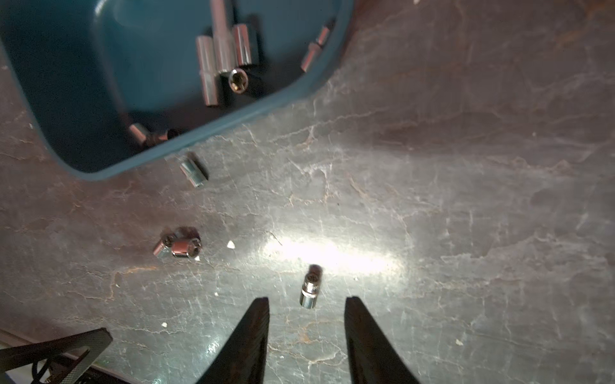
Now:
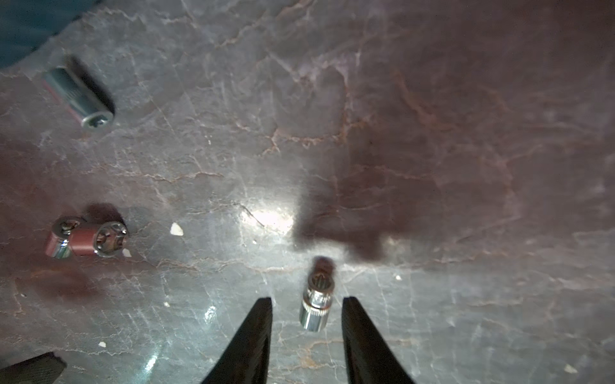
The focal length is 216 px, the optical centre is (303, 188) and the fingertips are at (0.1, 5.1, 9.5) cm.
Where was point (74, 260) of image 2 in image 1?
[161, 261]
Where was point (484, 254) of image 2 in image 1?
[399, 266]
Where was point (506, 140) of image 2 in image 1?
[400, 207]
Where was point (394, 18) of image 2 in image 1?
[345, 152]
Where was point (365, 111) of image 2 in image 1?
[335, 190]
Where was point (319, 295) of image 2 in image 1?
[311, 285]
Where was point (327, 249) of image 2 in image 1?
[317, 260]
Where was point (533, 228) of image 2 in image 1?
[421, 252]
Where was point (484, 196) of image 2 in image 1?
[394, 234]
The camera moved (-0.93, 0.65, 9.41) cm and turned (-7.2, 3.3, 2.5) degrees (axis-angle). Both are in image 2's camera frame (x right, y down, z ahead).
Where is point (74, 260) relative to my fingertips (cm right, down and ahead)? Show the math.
In image 1: (161, 261)
Lens distortion: small
With the camera's turn undone = (161, 261) rotated by (7.2, -3.3, -2.5) degrees = (151, 240)
Disparity in x = 151 - 74 = 77 px
Pixels from centre = 151 - 303 = -152 px
Depth = (focal length * move right - pixels from centre * move ahead) / disparity = (216 * (-0.93) - (-152) * 9.41) / 77 = (-200.88 - (-1430.32)) / 77 = 1229.44 / 77 = 16.0 cm
Right of the camera ~ -17.0 cm
Down from the camera ~ 5.0 cm
From the fingertips = (right, down, depth) - fingertips = (-17.0, 5.0, 16.0) - (0.1, 5.1, 9.5) = (-17.1, -0.1, 6.5) cm
Between the fingers? no
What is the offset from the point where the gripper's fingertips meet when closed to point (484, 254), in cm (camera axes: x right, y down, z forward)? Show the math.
In image 1: (399, 266)
Lens distortion: small
With the camera's turn undone = (399, 266) rotated by (7.2, -3.3, -2.5) degrees = (384, 231)
Disparity in x = 384 - 484 = -100 px
Pixels from centre = 384 - 303 = 81 px
Depth = (focal length * move right - pixels from centre * move ahead) / disparity = (216 * (-0.93) - 81 * 9.41) / (-100) = (-200.88 - 762.21) / (-100) = -963.09 / (-100) = 9.6 cm
Right of the camera = (x - centre x) * depth / focal length = (484 - 303) * 9.6 / 216 = 8.0 cm
Down from the camera = (y - centre y) * depth / focal length = (254 - 188) * 9.6 / 216 = 2.9 cm
From the fingertips = (right, down, depth) - fingertips = (8.0, 2.9, 9.6) - (0.1, 5.1, 9.5) = (7.9, -2.2, 0.1) cm
Between the fingers? no
